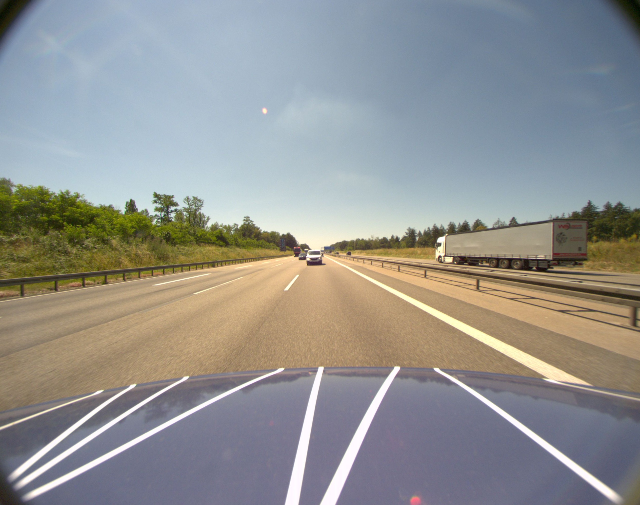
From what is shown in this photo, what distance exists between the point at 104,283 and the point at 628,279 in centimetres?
3059

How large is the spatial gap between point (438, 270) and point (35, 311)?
15.1 m

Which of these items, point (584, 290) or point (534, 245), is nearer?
point (584, 290)

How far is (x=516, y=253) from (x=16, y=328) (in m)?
28.0

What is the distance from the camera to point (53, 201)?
61.4 ft

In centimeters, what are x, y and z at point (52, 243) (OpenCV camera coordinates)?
(-1793, -78, 1501)

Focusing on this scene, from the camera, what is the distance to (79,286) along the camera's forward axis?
1273 cm

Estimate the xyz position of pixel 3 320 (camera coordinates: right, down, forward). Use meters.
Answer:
(-5.93, 1.23, 4.20)

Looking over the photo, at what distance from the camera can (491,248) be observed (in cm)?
2207

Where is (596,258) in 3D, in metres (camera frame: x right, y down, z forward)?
(17.90, 0.20, 14.62)

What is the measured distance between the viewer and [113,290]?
38.0 ft

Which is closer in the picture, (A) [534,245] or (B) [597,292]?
(B) [597,292]

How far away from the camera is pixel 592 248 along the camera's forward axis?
1456 centimetres

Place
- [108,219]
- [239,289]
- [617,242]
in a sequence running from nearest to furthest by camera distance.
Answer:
[239,289] → [617,242] → [108,219]

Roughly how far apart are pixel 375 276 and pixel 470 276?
18.3 feet

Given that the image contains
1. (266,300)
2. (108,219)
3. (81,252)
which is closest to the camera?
(266,300)

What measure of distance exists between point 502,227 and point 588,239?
6584mm

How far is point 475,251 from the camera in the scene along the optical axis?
24.3 metres

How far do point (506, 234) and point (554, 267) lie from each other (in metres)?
5.02

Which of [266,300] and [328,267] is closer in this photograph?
[266,300]

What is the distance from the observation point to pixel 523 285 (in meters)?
5.84

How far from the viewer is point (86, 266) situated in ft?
50.3

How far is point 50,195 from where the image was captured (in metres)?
18.9
